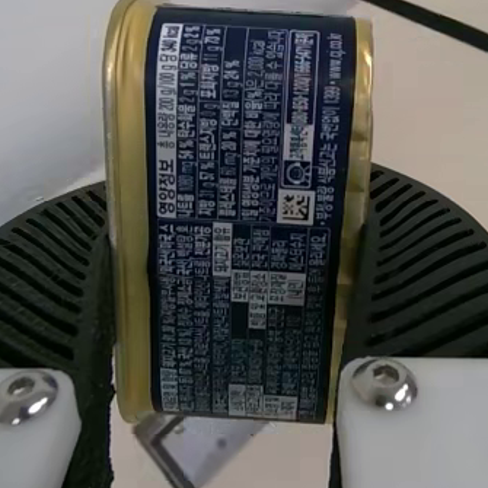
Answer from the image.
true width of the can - 5 cm
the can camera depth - 10 cm
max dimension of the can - 8 cm
